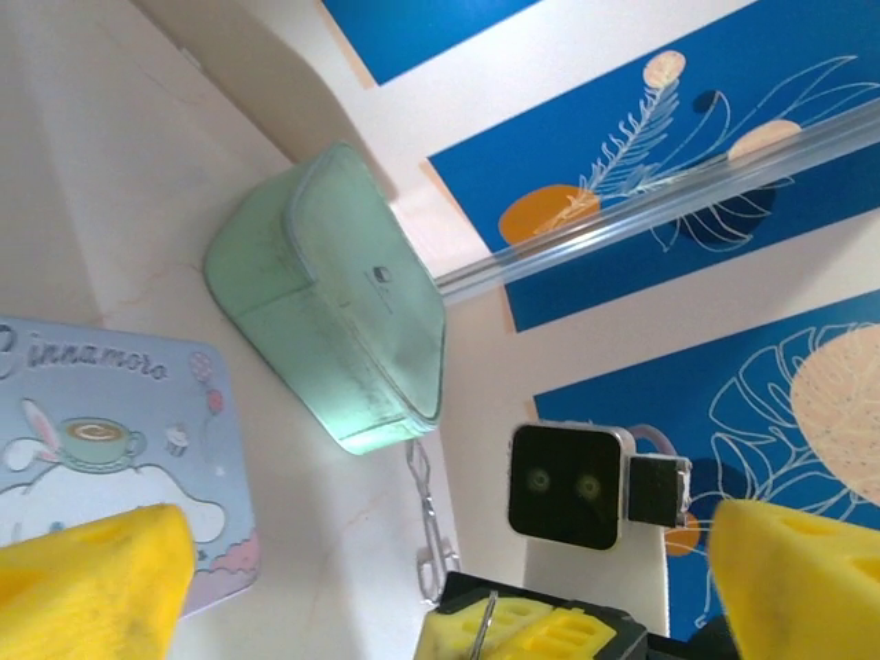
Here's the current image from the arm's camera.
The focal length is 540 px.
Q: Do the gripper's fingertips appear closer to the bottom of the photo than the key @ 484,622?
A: no
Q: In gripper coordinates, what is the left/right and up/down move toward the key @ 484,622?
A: 0.4 inches to the right / 2.3 inches down
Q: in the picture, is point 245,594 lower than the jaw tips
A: yes
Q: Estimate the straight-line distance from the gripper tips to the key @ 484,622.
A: 2.4 inches
